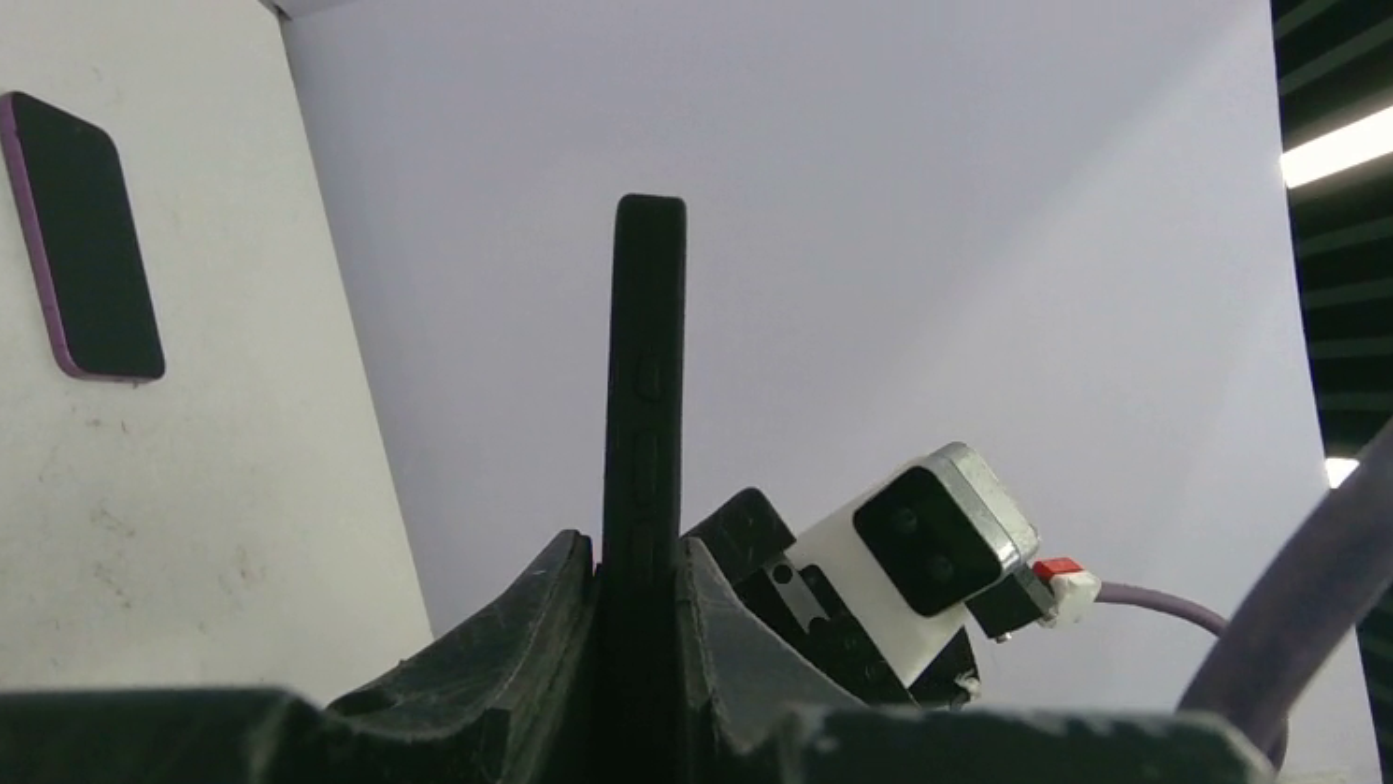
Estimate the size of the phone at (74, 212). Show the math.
Physical size: about 14.9 cm
Edge pixels: (48, 103), (115, 379)
Size in the image = sqrt((115 - 48)^2 + (379 - 103)^2) = 284 px
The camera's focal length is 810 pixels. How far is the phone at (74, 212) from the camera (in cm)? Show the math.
Depth = focal length * physical size / size in the image = 810 * 14.9 / 284 = 42.5 cm
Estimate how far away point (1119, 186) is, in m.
0.791
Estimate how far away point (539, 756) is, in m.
0.075
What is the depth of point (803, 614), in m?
0.256
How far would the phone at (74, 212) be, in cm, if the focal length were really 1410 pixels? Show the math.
Depth = focal length * physical size / size in the image = 1410 * 14.9 / 284 = 74.0 cm
